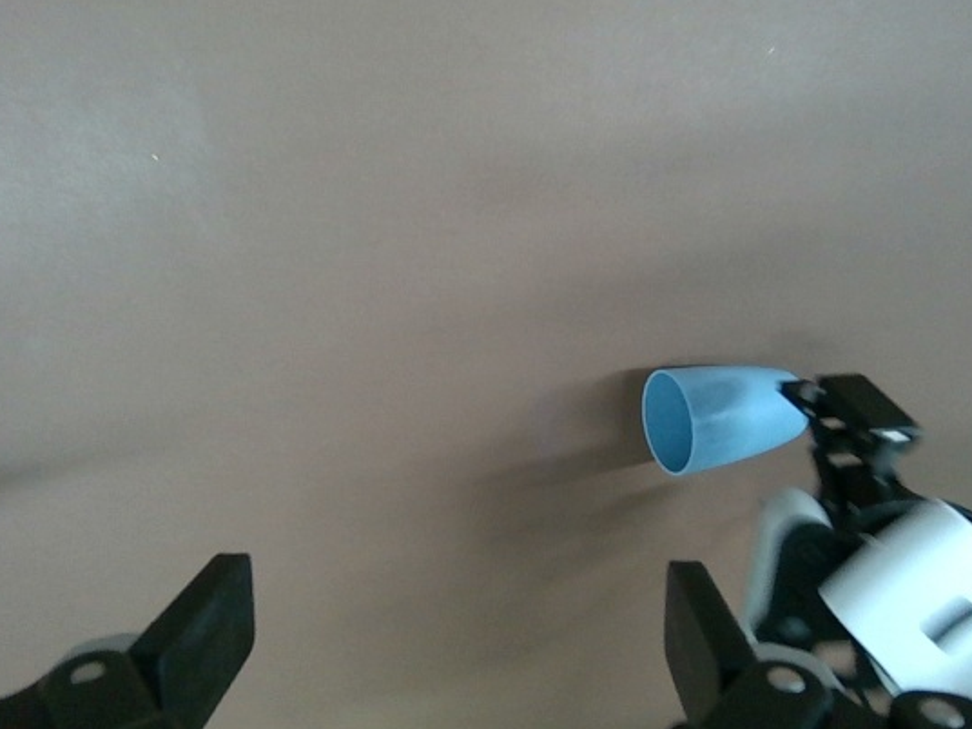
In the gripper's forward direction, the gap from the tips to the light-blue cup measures 328 mm.
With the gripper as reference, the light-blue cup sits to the right.
